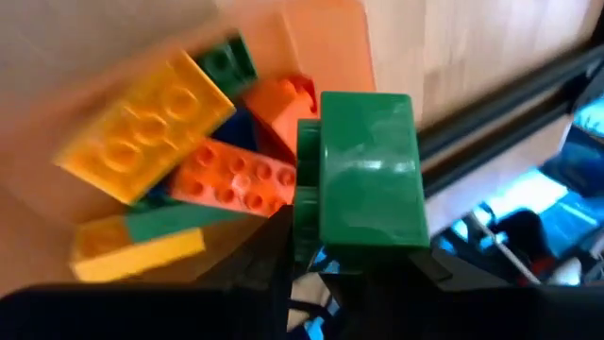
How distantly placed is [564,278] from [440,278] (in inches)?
65.65

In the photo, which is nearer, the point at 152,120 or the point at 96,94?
the point at 152,120

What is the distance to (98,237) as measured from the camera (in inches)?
6.59

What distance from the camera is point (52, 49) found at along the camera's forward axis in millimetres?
136

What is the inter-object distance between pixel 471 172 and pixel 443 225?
0.309 feet

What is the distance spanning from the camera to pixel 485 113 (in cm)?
28.6

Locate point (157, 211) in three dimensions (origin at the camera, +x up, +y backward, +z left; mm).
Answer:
(-21, -161, 76)

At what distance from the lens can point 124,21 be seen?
143 millimetres

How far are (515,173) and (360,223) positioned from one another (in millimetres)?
435

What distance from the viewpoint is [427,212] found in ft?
1.15

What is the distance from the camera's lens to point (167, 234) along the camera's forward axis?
17.1 centimetres

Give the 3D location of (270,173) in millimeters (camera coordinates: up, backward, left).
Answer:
(-1, -161, 16)

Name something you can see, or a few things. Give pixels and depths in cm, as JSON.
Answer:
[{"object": "long yellow block", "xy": [146, 119], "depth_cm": 12.4}, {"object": "orange block", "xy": [236, 178], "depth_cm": 15.3}, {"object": "green block", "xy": [366, 170], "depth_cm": 7.2}]

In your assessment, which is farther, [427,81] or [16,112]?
[427,81]

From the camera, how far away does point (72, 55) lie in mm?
140

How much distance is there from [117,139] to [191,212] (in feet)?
0.20

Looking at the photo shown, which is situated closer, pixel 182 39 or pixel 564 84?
pixel 182 39

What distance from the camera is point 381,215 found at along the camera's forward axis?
0.07m
